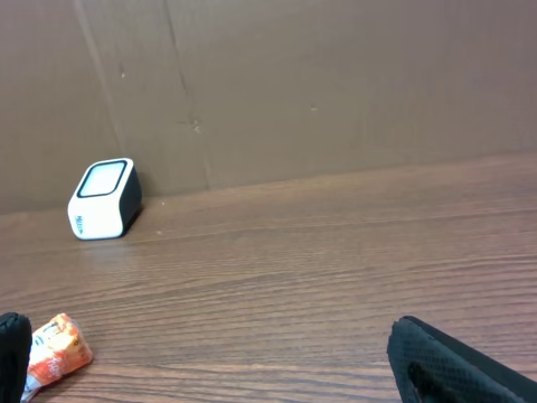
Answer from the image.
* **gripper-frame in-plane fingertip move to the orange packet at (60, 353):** left 13.8 centimetres / down 18.0 centimetres
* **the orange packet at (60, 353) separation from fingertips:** 27.6 centimetres
